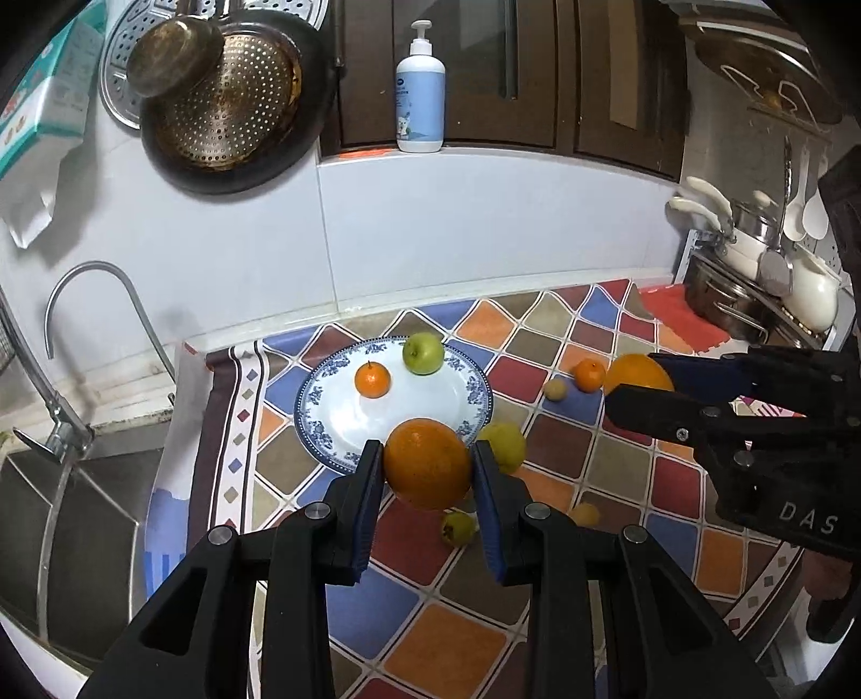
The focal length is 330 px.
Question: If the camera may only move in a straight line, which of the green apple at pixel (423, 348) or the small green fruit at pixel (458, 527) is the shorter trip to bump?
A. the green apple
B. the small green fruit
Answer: B. the small green fruit

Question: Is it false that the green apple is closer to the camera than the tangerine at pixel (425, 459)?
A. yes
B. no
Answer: A. yes

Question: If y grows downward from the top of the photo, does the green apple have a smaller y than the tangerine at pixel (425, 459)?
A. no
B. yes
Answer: B. yes

